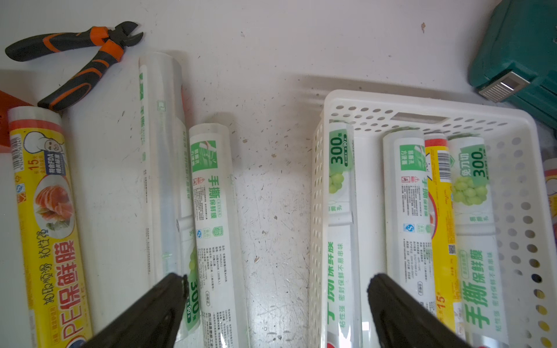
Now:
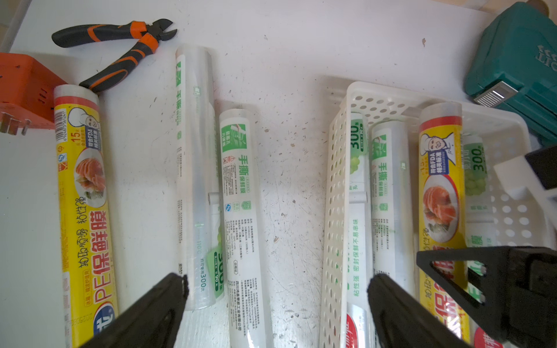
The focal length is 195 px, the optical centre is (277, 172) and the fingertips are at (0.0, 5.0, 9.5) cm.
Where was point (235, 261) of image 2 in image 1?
[206, 292]
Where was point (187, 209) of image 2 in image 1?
[154, 238]
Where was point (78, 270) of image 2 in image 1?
[44, 307]
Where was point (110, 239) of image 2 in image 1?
[81, 268]
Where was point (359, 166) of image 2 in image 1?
[343, 184]
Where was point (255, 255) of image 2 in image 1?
[228, 284]
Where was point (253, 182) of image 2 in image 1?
[226, 204]
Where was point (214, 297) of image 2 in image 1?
[186, 330]
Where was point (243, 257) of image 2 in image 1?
[215, 288]
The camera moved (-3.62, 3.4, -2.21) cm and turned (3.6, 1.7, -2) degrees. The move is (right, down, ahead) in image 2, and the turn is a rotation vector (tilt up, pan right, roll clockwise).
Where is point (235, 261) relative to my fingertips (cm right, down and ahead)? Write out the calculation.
In image 1: (206, 292)
Lens distortion: small
Without the rotation = (206, 292) rotated by (-3.6, -1.7, 2) degrees = (192, 308)
Shift in y = 308 - 261 = 47 px
Pixels from centre = 308 - 172 = 136 px
Depth = (focal length × move down - pixels from centre × move ahead) / shift = (195 × 3.4 - 136 × (-2.21)) / 47 = (663 - (-300.56)) / 47 = 963.56 / 47 = 20.5 cm
Right of the camera ≈ -4.5 cm
Down from the camera ≈ 8.7 cm
From the fingertips = (right, down, depth) - fingertips = (-4.5, 8.7, 20.5) - (0.0, 5.0, 9.5) = (-4.5, 3.7, 11.0) cm
Between the fingers? no
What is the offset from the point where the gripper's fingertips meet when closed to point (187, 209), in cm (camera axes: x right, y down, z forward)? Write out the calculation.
In image 1: (154, 238)
Lens distortion: small
Without the rotation = (154, 238) rotated by (-3.6, -1.7, 2) degrees = (140, 249)
Shift in x = 140 - 187 = -47 px
Pixels from centre = 140 - 277 = -137 px
Depth = (focal length × move right - pixels from centre × move ahead) / shift = (195 × (-3.62) - (-137) × (-2.21)) / (-47) = (-705.9 - 302.77) / (-47) = -1008.67 / (-47) = 21.5 cm
Right of the camera ≈ -10.0 cm
Down from the camera ≈ 3.8 cm
From the fingertips = (right, down, depth) - fingertips = (-10.0, 3.8, 21.5) - (0.0, 5.0, 9.5) = (-10.0, -1.2, 12.0) cm
Between the fingers? no
